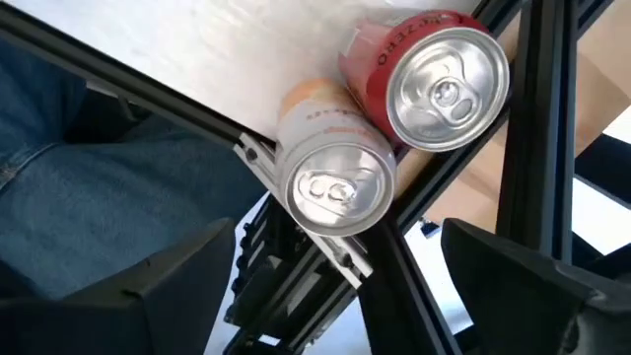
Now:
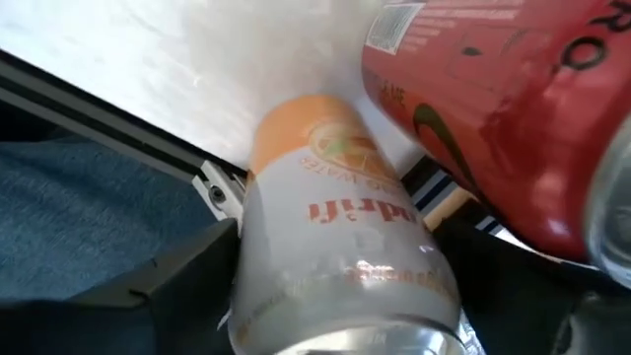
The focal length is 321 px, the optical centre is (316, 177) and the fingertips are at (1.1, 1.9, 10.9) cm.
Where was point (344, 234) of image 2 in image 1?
[323, 123]
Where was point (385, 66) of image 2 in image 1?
[344, 63]
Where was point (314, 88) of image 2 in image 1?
[313, 77]
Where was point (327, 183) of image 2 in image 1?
[317, 107]
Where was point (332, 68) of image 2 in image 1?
[325, 64]
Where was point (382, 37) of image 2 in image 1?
[343, 48]
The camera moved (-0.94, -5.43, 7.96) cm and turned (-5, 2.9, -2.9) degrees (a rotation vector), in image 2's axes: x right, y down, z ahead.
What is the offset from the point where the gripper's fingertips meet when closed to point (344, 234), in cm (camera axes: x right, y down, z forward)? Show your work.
In image 1: (323, 123)
Lens distortion: small
Without the rotation = (323, 123) rotated by (5, -2.9, 2.9) degrees = (310, 94)
Parallax in y = 94 − 234 = -140 px
Pixels from centre = 94 − 177 = -83 px
Depth = (focal length × move down − pixels from centre × move ahead) / parallax = (321 × (-5.43) − (-83) × 7.96) / (-140) = (-1743.03 − (-660.68)) / (-140) = -1082.35 / (-140) = 7.7 cm
Right of the camera = (x − centre x) × depth / focal length = (344 − 316) × 7.7 / 321 = 0.7 cm
Down from the camera = (y − centre y) × depth / focal length = (234 − 177) × 7.7 / 321 = 1.4 cm
Offset = (right, down, depth) − fingertips = (0.7, 1.4, 7.7) − (1.1, 1.9, 10.9) = (-0.4, -0.5, -3.2) cm
Between the fingers? maybe
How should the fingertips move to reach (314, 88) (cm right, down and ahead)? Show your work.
In image 1: (313, 77)
Lens distortion: small
Without the rotation = (313, 77) rotated by (5, -2.9, 2.9) degrees = (302, 45)
Parallax in y = 45 − 88 = -43 px
Pixels from centre = 45 − 177 = -132 px
Depth = (focal length × move down − pixels from centre × move ahead) / parallax = (321 × (-5.43) − (-132) × 7.96) / (-43) = (-1743.03 − (-1050.72)) / (-43) = -692.31 / (-43) = 16.1 cm
Right of the camera = (x − centre x) × depth / focal length = (314 − 316) × 16.1 / 321 = -0.1 cm
Down from the camera = (y − centre y) × depth / focal length = (88 − 177) × 16.1 / 321 = -4.5 cm
Offset = (right, down, depth) − fingertips = (-0.1, -4.5, 16.1) − (1.1, 1.9, 10.9) = (-1.2, -6.4, 5.2) cm
Between the fingers? no
